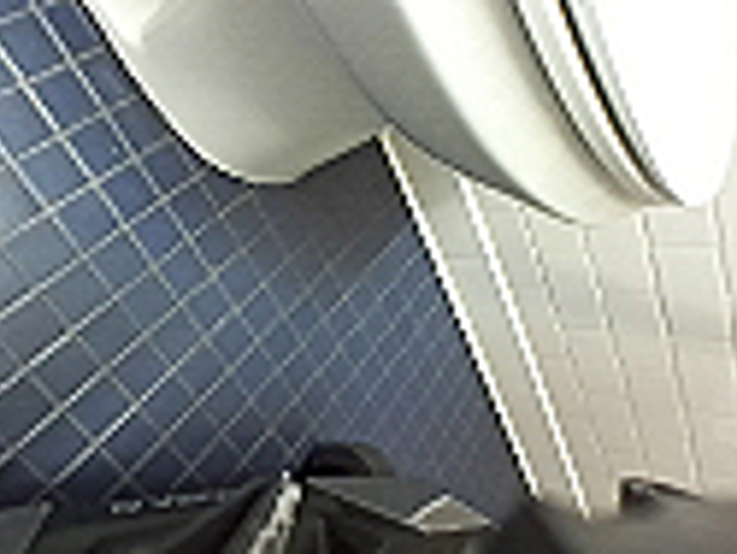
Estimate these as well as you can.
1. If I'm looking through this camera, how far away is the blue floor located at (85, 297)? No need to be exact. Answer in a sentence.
The z-distance from the camera to the blue floor located at (85, 297) is 0.50 m.
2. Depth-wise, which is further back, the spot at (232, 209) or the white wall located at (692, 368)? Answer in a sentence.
Of the pair the spot at (232, 209) and the white wall located at (692, 368), the one farther out is the white wall located at (692, 368).
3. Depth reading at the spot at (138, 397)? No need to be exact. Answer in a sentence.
The distance between the lens and the spot at (138, 397) is 0.54 m.
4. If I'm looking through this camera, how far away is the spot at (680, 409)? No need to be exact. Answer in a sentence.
In camera coordinates, the spot at (680, 409) has a depth of 0.83 m.
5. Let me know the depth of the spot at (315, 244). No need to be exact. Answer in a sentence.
From where the picture was taken, the spot at (315, 244) is about 0.72 m away.
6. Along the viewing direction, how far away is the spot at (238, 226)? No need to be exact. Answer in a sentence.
The spot at (238, 226) has a depth from the camera of 0.63 m.
